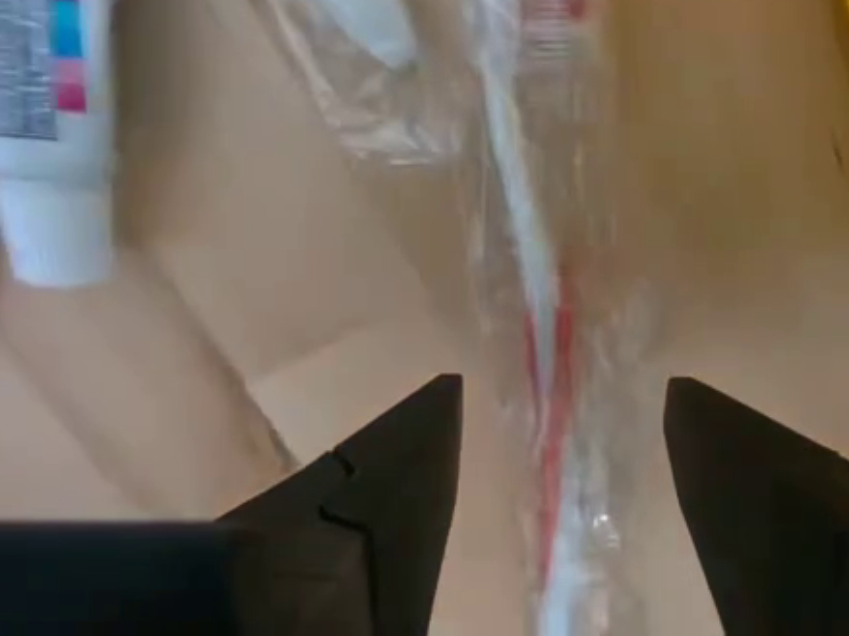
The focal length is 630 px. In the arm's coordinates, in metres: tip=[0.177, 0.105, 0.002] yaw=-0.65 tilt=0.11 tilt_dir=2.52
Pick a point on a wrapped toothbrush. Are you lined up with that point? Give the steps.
Wrapped toothbrush: pixel (552, 358)
Going straight down, the gripper lands at: (580, 359)
Offset right in the picture ~ -0.005 m
Offset up in the picture ~ 0.000 m
Picture right, in the arm's axes = (cos(yaw), sin(yaw)) = (cos(-0.65), sin(-0.65)) = (0.796, -0.605)
Picture up, in the arm's axes = (-sin(yaw), cos(yaw)) = (0.605, 0.796)
Move = offset right * picture right + offset up * picture up = -0.005 * (0.796, -0.605) + 0.000 * (0.605, 0.796) = (-0.004, 0.003) m
New position = tip + move = (0.177, 0.105) + (-0.004, 0.003) = (0.173, 0.108) m
Distance to move = sqrt((-0.004)**2 + 0.003**2) = 0.005 m
Lined up (within 0.02 m)? 0.005 < 0.02, so yes
